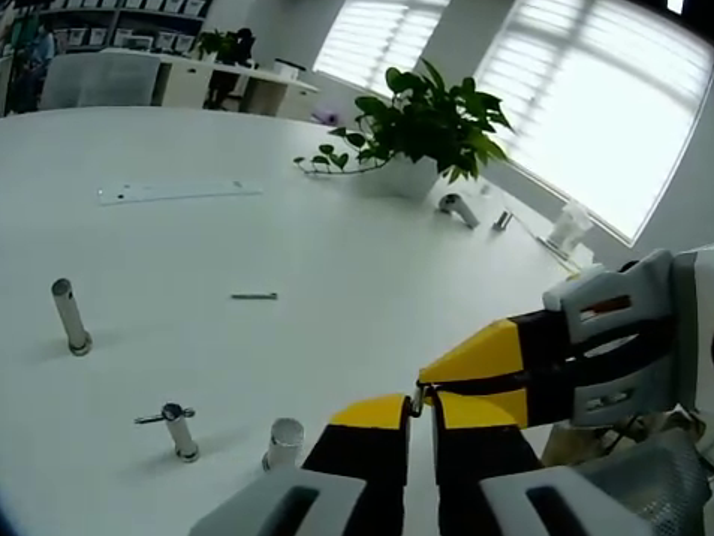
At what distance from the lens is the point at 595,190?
1.729 meters

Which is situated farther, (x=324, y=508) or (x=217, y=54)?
(x=217, y=54)

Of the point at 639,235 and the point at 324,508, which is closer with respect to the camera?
the point at 324,508

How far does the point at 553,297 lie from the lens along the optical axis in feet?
0.377

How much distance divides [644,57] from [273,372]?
9.150 feet

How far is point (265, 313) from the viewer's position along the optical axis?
322 mm

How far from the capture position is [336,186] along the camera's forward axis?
69.4 centimetres

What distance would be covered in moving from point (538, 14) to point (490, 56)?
0.607 meters

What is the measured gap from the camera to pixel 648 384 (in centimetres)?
9.3

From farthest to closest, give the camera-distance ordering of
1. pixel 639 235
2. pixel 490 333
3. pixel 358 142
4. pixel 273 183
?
pixel 639 235 > pixel 358 142 > pixel 273 183 > pixel 490 333

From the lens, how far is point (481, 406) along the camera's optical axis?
0.094 metres

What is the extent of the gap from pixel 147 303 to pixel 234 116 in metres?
0.857

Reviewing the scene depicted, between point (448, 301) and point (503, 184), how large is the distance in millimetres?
2046

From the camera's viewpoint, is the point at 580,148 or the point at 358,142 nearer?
the point at 358,142

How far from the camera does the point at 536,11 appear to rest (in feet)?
5.372

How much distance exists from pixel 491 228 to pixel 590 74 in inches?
75.24

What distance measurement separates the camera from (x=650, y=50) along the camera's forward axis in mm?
1112

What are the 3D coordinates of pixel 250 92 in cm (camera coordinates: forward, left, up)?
(323.5, 136.2, 204.4)

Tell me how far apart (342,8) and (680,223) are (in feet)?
14.464

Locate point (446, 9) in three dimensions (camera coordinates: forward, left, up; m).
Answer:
(2.148, -0.707, 2.411)

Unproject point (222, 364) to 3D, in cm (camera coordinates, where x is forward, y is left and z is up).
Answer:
(25.2, 12.1, -8.3)

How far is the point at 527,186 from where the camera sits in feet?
6.619

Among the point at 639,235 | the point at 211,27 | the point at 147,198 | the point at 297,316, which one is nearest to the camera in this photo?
the point at 297,316
